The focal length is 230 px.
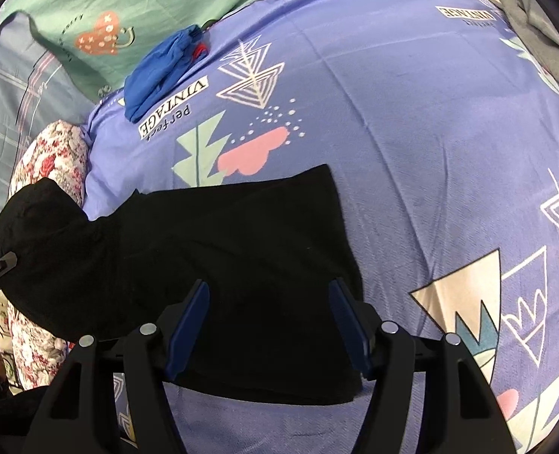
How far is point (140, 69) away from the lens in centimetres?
36.5

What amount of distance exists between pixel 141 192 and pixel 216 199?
0.180m

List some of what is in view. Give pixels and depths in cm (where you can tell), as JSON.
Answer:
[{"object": "purple patterned bedsheet", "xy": [424, 147], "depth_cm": 17.7}, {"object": "teal pillow", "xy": [84, 23]}, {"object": "folded blue garment", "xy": [164, 75], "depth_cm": 33.8}]

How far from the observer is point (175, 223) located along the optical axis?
250 millimetres

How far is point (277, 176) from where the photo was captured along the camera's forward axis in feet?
0.759

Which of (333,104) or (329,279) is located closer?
(329,279)

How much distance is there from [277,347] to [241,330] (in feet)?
0.114

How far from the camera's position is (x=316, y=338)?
0.511 ft

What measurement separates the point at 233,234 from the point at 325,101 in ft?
0.591

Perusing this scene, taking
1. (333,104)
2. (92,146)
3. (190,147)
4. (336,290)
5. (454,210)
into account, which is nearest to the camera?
(336,290)

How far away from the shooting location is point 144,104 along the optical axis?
1.195 feet

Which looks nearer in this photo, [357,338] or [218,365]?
[357,338]

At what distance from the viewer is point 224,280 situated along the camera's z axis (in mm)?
201

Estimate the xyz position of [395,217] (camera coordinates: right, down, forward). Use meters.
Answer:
(0.095, -0.007, 0.174)

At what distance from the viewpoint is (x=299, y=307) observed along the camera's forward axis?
0.170 meters

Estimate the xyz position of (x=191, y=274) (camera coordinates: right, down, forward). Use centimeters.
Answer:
(-8.7, 4.8, 21.5)

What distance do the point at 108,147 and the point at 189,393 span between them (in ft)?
1.733

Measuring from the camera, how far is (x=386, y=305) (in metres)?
0.156
